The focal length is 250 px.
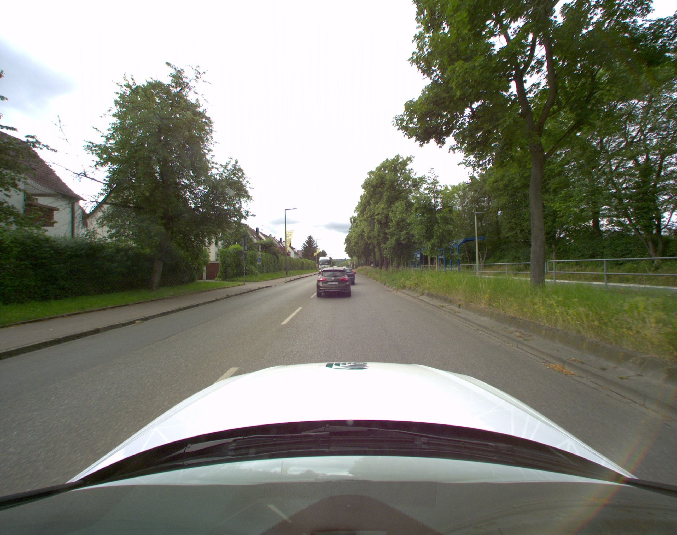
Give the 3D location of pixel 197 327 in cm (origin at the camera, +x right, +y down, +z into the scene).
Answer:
(-400, 166, 694)

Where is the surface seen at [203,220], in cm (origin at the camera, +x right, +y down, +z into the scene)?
(-859, -277, 1554)

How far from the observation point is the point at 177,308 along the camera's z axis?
33.2ft

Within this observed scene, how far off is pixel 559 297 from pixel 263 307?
907 centimetres

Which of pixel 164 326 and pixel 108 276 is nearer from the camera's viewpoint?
pixel 164 326

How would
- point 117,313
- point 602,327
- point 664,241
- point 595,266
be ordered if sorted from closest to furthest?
point 602,327, point 117,313, point 664,241, point 595,266

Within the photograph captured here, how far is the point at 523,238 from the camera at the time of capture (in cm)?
2582

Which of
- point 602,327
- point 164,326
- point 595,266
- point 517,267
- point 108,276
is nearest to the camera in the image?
point 602,327

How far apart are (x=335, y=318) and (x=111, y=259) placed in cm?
1339

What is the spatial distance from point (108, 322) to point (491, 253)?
4123 centimetres

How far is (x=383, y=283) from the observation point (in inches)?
859

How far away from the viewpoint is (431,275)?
1380 centimetres

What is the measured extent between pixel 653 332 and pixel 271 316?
794cm

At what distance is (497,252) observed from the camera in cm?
3533

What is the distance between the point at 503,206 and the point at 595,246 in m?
8.59

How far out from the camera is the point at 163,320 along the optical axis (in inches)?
323

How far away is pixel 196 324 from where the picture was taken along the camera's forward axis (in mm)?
7244

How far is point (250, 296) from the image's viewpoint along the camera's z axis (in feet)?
49.2

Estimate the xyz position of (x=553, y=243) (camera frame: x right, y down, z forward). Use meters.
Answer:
(20.34, -2.15, 24.53)

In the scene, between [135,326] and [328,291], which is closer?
[135,326]

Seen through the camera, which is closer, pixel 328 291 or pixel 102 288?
pixel 328 291

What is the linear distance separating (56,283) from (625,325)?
18.4 meters

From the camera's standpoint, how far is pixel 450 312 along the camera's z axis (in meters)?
7.88
